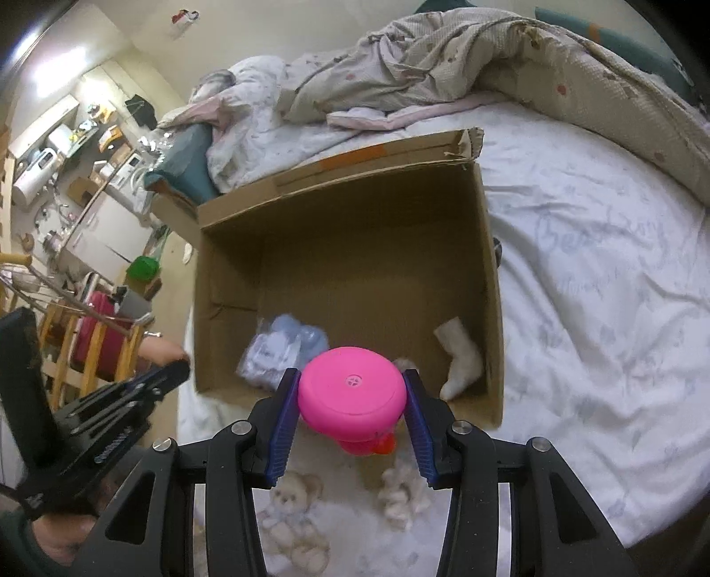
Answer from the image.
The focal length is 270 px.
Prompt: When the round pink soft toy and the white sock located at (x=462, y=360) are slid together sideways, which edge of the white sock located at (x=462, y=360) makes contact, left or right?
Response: Left.

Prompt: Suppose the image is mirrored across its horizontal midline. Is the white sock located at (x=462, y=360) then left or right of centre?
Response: Right.

